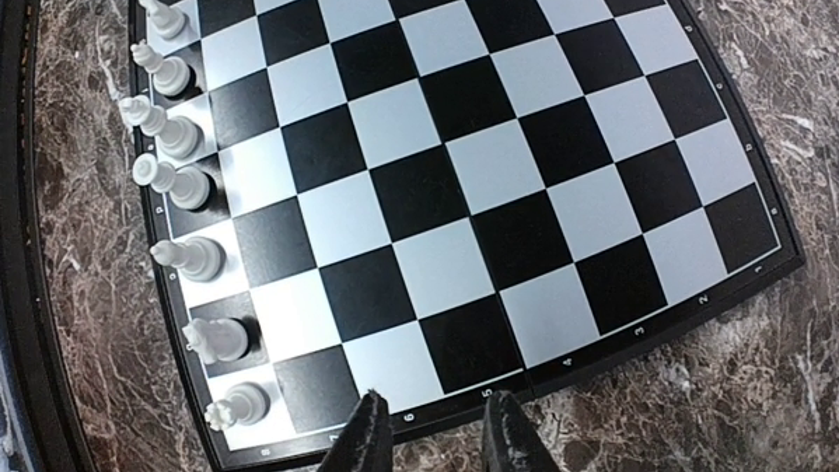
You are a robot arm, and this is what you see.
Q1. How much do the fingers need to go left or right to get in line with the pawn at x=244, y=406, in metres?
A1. I'd say 0.075 m to the left.

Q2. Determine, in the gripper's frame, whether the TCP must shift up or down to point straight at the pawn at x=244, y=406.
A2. It's down in the gripper's frame.

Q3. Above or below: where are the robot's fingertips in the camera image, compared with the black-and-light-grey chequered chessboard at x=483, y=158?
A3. The robot's fingertips appear below the black-and-light-grey chequered chessboard at x=483, y=158 in the camera image.

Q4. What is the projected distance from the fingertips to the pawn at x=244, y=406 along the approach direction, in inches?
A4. 1.7 in from the fingertips.

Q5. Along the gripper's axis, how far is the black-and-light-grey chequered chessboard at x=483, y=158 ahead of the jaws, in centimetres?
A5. 11.4 cm forward.

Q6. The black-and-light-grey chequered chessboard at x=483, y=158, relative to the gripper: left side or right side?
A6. Looks like right.

